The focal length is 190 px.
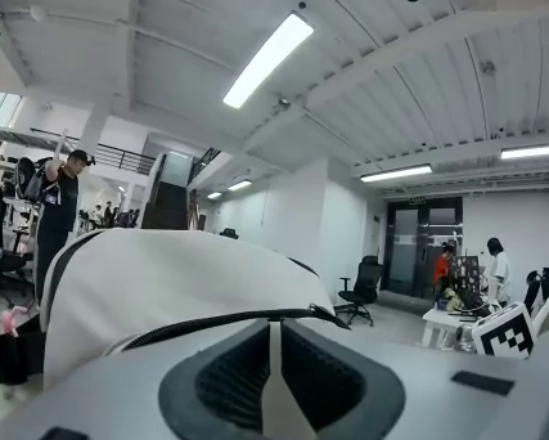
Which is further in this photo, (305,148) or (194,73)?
(305,148)

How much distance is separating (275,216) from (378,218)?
248.7 centimetres

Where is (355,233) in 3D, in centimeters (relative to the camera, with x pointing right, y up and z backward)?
(164.2, -26.8, -375.5)

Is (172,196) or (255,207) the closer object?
(255,207)

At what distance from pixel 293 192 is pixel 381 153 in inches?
69.34

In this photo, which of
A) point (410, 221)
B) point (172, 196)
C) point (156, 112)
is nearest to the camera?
point (156, 112)

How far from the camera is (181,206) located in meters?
5.77

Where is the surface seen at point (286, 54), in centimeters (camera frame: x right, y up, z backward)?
(8.6, 122.5, -119.0)

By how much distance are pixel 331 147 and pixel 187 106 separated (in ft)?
7.73

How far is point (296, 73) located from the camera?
69.99 inches

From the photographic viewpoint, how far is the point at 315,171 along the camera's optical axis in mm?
3495

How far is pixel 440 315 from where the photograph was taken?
97.6 cm

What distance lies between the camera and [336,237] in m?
3.40

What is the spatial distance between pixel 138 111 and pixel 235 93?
1.84 m

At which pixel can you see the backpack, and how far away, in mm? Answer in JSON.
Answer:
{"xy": [181, 275], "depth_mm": 151}

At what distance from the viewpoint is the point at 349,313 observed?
9.953 feet

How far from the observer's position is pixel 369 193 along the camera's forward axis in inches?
162.43

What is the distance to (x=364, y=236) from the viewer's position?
3950 millimetres
